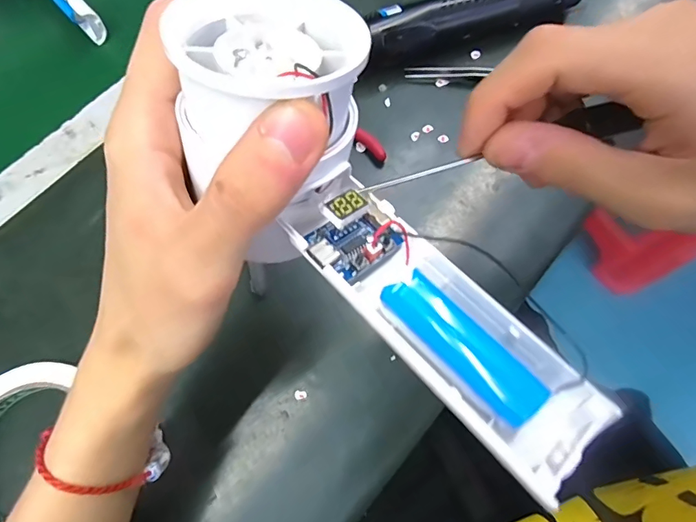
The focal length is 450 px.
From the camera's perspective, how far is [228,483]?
0.870 feet

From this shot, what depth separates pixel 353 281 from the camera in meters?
0.138

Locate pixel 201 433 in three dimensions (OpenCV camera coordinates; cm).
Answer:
(-8.9, 10.3, 27.0)

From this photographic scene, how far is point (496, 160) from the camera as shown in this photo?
6.22 inches

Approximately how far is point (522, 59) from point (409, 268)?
0.073m

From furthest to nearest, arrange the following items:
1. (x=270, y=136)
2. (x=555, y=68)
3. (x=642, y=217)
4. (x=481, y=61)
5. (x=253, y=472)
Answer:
(x=481, y=61) > (x=253, y=472) > (x=642, y=217) > (x=555, y=68) > (x=270, y=136)

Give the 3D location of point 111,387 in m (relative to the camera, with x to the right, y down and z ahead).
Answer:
(-0.083, 0.044, 0.155)

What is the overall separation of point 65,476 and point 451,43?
1.233 ft

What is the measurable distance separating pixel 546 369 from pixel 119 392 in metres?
0.140

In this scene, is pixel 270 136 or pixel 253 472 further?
pixel 253 472

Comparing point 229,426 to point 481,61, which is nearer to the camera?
point 229,426

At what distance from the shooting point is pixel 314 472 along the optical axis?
0.866ft

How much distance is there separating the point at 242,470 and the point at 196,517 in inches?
1.34

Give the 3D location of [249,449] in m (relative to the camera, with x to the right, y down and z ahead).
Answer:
(-0.060, 0.112, 0.271)

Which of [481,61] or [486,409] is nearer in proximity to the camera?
[486,409]

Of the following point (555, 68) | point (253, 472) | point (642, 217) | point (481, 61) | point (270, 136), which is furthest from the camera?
point (481, 61)

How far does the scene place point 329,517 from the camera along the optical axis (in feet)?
0.838

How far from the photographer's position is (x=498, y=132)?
5.97 inches

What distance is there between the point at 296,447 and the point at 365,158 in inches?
8.04

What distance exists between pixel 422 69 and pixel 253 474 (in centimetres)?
31.7

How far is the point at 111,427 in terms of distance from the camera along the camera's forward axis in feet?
0.514

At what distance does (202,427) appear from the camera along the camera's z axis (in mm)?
271

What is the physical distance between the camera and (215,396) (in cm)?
27.6
